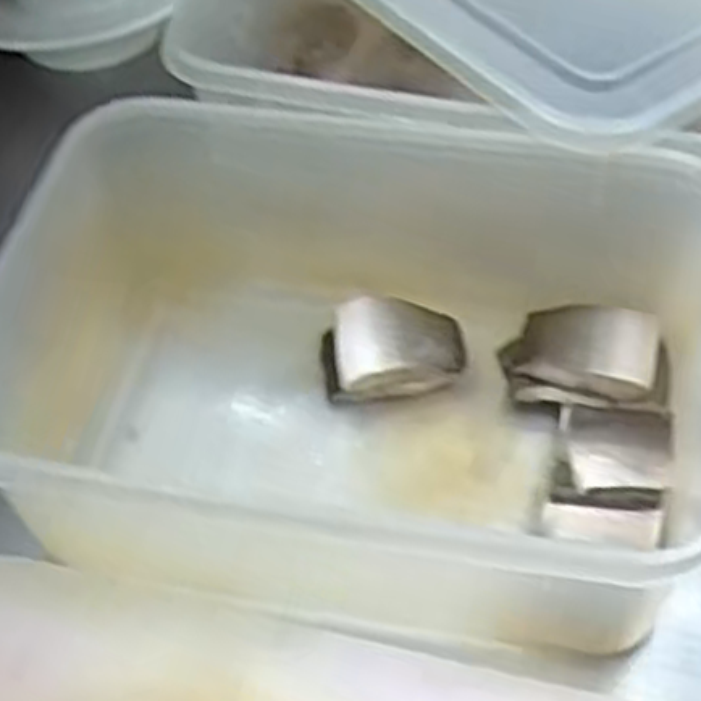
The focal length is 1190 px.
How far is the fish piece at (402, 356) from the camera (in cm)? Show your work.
Edges: (321, 351), (466, 352)
Actual size ≈ 7.1 cm
Size in pixels = √((466 - 321)² + (352 - 351)²) = 145 px
Distance from the camera = focal length × actual size / size in pixels = 1190 × 7.1 / 145 = 58.3 cm
